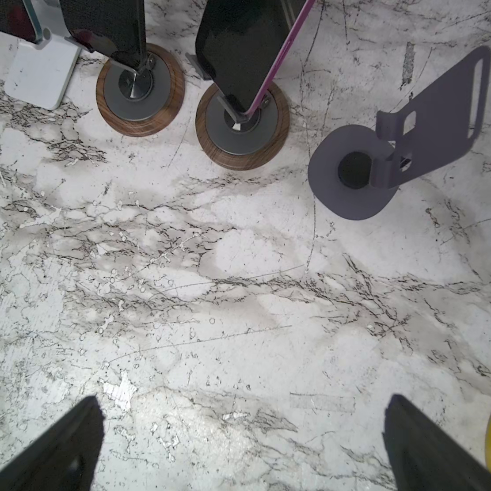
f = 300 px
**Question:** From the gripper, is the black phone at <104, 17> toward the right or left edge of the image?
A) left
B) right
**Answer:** A

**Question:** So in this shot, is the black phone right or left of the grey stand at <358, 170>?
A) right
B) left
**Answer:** B

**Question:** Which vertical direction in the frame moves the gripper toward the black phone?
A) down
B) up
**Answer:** B

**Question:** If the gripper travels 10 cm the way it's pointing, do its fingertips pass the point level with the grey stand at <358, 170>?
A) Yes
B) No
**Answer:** B

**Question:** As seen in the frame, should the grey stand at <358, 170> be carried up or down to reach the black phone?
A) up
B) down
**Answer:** A

